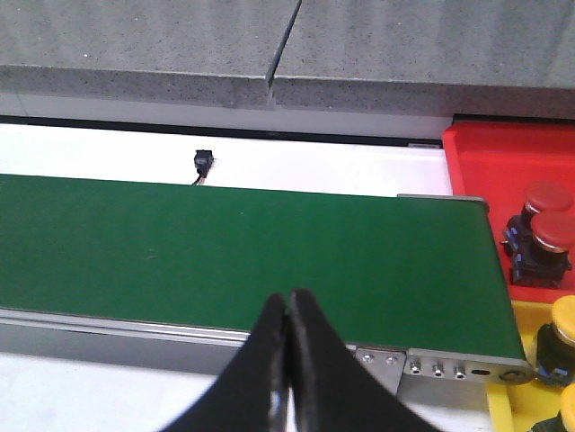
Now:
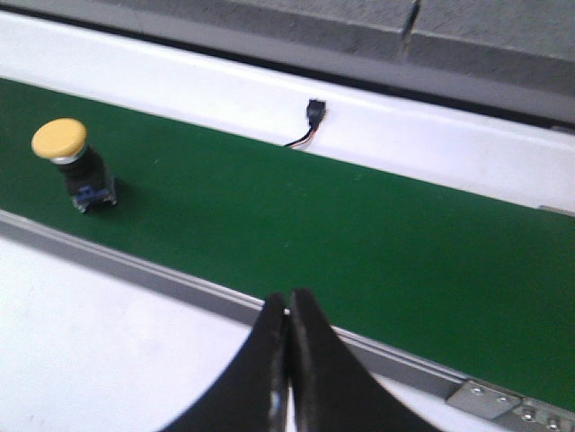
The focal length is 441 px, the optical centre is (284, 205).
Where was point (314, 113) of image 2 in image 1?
[202, 162]
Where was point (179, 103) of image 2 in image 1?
[65, 172]
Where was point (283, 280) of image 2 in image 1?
[176, 298]
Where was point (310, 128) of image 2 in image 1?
[199, 175]
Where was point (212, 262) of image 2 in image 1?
[100, 296]
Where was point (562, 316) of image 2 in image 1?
[434, 277]
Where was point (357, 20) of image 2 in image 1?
[225, 73]
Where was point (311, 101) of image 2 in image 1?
[198, 151]
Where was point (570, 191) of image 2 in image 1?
[432, 190]
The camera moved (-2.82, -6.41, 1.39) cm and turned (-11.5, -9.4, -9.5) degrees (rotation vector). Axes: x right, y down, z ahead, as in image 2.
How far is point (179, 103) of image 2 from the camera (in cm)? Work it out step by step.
In image 1: (65, 172)
Lens distortion: small
Corrected for the turn = (65, 172) rotated by (11.5, 9.4, 9.5) degrees = (157, 56)
Disparity in y = 56 - 103 = -47 px
Pixels from centre = 56 - 205 = -149 px
Depth = (focal length * move down - pixels from centre * move ahead) / disparity = (441 * (-6.41) - (-149) * 1.39) / (-47) = (-2826.81 - (-207.11)) / (-47) = -2619.7 / (-47) = 55.7 cm
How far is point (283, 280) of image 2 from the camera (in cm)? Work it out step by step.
In image 1: (176, 298)
Lens distortion: small
Corrected for the turn = (176, 298) rotated by (11.5, 9.4, 9.5) degrees = (246, 195)
Disparity in y = 195 - 280 = -85 px
Pixels from centre = 195 - 205 = -10 px
Depth = (focal length * move down - pixels from centre * move ahead) / disparity = (441 * (-6.41) - (-10) * 1.39) / (-85) = (-2826.81 - (-13.9)) / (-85) = -2812.91 / (-85) = 33.1 cm
